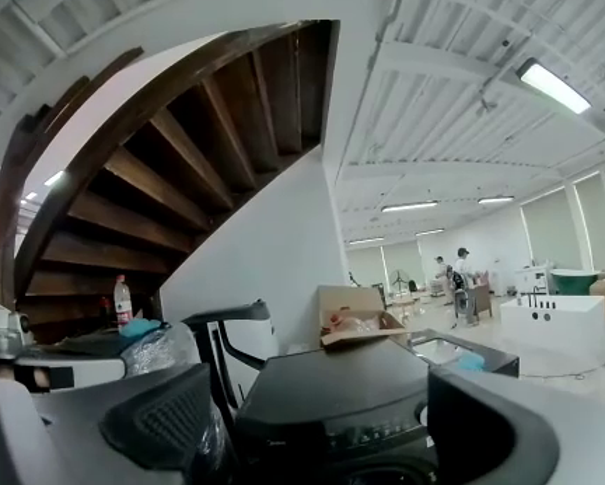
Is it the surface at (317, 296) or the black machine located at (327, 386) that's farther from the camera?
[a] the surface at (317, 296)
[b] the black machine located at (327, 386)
[a] the surface at (317, 296)
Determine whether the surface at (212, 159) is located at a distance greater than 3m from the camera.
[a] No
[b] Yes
[a] No
